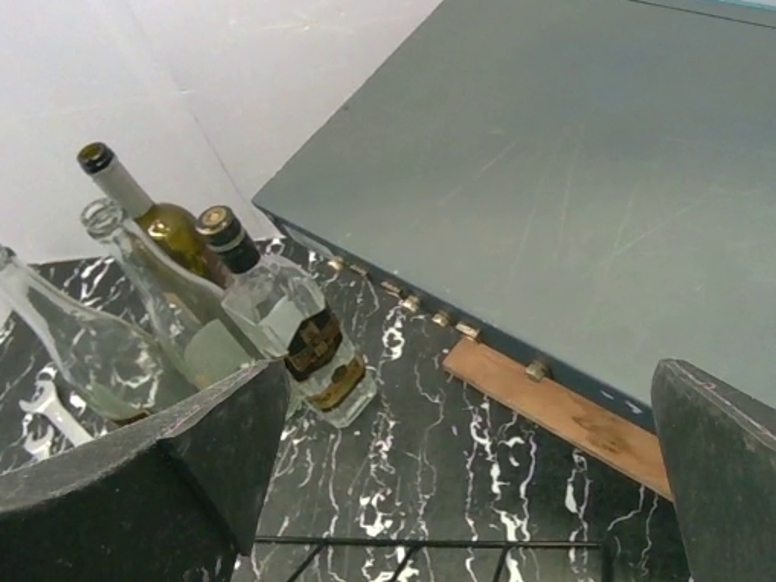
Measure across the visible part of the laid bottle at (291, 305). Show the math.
Physical size ≈ 7.0 cm
Edges: (252, 337), (317, 285)
Apparent size = √((317 − 252)² + (337 − 285)²) = 83 px
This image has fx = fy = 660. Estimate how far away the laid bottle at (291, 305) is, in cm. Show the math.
Depth = focal length × physical size / apparent size = 660 × 7.0 / 83 = 55.7 cm
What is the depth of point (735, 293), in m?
0.328
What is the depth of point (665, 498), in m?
0.575
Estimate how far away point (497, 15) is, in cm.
50.1
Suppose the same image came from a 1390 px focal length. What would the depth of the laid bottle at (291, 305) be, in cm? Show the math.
Depth = focal length × physical size / apparent size = 1390 × 7.0 / 83 = 117.2 cm
